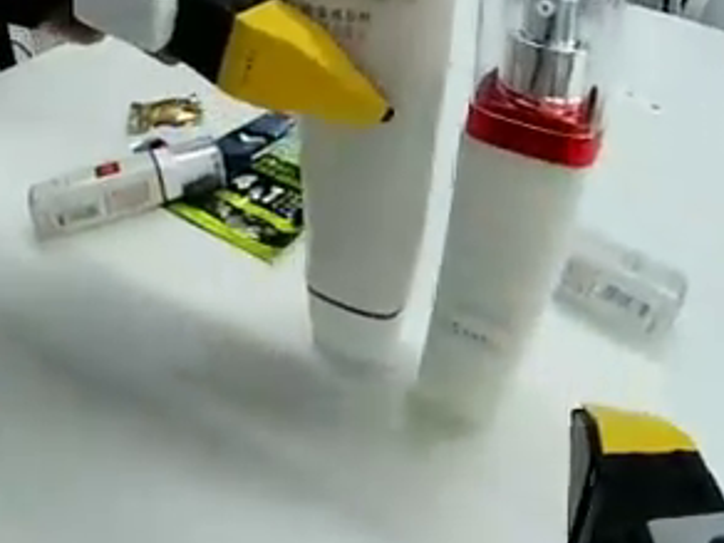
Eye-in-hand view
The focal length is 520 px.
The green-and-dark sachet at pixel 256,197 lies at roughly 31.2 centimetres from the camera.
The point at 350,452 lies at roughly 19.5 centimetres from the camera.
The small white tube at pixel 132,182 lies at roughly 28.4 centimetres from the camera.
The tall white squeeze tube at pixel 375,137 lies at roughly 15.6 centimetres from the camera.
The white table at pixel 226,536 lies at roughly 16.5 centimetres from the camera.
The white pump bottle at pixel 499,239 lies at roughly 14.6 centimetres from the camera.
